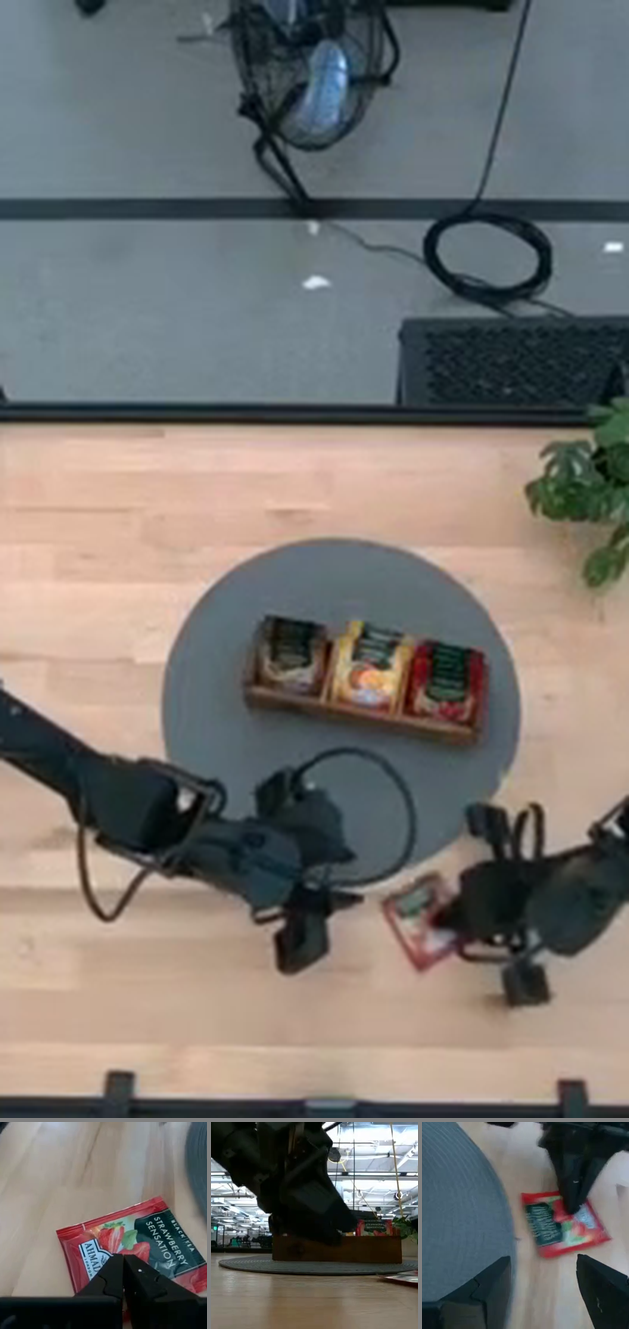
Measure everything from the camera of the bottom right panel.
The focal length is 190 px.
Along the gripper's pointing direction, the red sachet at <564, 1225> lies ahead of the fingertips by 7 cm.
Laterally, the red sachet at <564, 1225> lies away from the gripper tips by 3 cm to the right.
